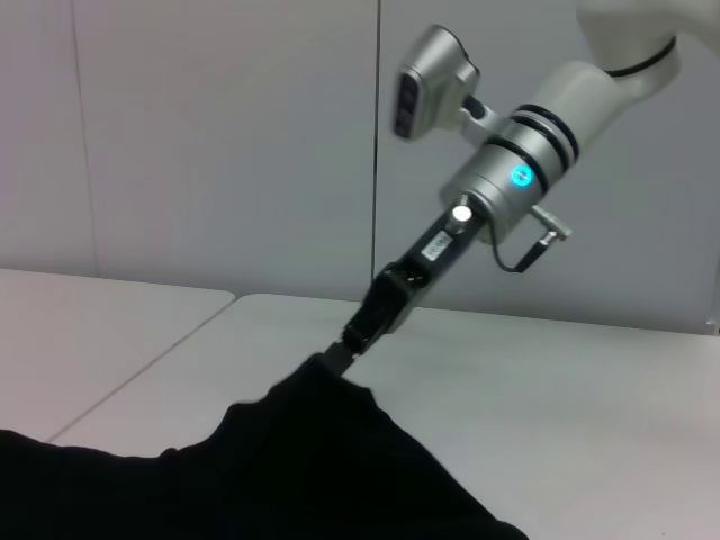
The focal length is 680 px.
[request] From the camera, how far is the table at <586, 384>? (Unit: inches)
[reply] around 24.7 inches
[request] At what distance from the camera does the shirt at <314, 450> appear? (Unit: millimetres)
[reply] around 463 millimetres
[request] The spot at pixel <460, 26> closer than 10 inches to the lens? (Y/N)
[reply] N
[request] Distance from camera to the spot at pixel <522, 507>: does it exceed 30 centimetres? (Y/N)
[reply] Y
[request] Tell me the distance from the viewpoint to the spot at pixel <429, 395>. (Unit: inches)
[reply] around 23.6 inches
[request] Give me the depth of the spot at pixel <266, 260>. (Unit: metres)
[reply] around 0.862 metres
